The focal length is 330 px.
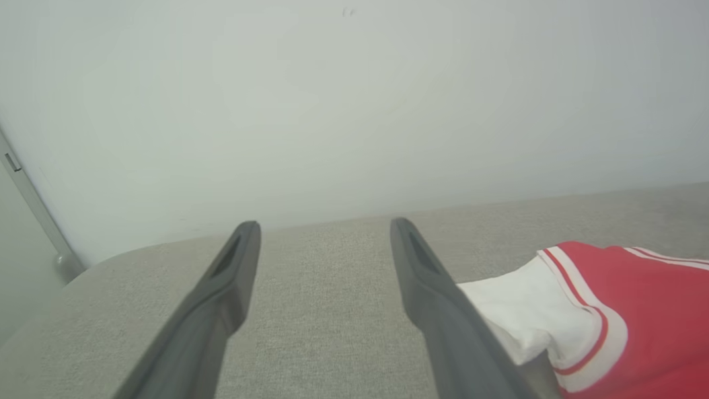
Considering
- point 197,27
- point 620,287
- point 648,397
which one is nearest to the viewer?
point 648,397

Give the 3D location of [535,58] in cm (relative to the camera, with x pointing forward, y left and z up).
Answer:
(53.5, -29.0, 22.6)

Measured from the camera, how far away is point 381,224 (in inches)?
16.52

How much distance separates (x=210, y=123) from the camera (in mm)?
565

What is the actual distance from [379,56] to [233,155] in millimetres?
304

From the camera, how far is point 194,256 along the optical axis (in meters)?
0.401

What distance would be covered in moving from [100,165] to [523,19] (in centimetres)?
77.2

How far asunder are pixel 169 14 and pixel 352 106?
1.043 feet

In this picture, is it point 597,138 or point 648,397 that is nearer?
point 648,397

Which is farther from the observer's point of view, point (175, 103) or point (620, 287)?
point (175, 103)

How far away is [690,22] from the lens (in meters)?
0.515

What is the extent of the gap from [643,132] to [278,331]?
702mm

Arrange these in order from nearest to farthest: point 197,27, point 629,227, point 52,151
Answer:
point 629,227 → point 197,27 → point 52,151

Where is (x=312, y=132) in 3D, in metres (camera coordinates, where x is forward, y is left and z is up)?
(0.577, 0.074, 0.117)

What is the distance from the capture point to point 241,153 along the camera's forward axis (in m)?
0.590

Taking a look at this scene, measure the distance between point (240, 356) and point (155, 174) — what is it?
0.489 m

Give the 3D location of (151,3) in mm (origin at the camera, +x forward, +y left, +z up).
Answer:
(484, 311, 301)

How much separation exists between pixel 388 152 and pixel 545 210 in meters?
0.275

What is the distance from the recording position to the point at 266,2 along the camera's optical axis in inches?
19.32

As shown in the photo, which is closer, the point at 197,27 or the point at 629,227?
the point at 629,227

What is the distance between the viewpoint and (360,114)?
1.855ft

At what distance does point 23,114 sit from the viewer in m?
0.546

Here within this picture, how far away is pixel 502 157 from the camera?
605mm
